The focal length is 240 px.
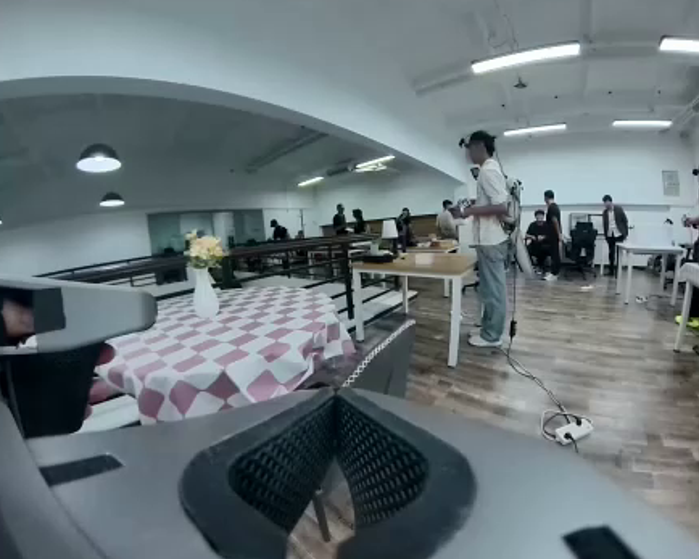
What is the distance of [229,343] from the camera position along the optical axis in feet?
2.154

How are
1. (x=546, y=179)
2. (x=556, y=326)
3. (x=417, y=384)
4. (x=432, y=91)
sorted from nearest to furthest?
1. (x=417, y=384)
2. (x=556, y=326)
3. (x=432, y=91)
4. (x=546, y=179)

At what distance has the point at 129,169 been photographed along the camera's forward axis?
3.607 meters

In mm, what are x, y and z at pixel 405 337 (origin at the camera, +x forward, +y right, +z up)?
(559, 130, -136)

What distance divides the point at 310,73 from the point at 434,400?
2914 mm

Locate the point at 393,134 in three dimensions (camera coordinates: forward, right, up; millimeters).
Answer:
(3106, 646, 2048)

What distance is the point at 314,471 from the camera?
91 millimetres

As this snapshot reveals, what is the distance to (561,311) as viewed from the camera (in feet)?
7.990

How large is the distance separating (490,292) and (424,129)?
348.0cm

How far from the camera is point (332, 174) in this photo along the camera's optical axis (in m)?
6.005

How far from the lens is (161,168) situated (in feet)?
13.536

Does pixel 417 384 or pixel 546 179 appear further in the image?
pixel 546 179

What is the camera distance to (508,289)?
3543 mm

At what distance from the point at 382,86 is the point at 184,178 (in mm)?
4562

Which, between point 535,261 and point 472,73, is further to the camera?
point 535,261

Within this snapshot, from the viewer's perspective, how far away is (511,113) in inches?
156.78

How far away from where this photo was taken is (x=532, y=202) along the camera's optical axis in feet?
15.343

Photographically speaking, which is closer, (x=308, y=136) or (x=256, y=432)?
(x=256, y=432)

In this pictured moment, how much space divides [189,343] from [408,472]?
0.782 metres

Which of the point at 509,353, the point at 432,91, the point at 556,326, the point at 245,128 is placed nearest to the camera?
the point at 509,353

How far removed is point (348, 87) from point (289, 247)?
2.013 m

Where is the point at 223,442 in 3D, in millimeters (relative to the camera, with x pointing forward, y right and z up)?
(62, -38, -51)

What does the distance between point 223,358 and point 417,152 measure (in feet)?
13.672
